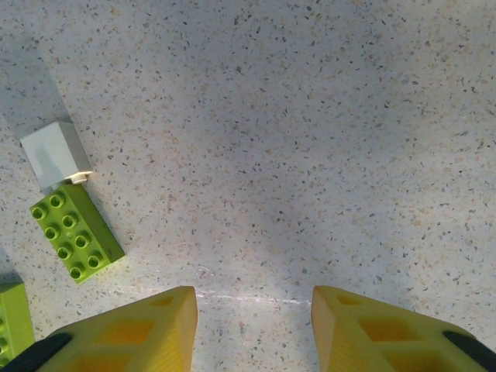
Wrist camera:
true width of the white lego near (56, 153) (inches): 1.4
range to the green lego near (76, 233) (inches): 8.1
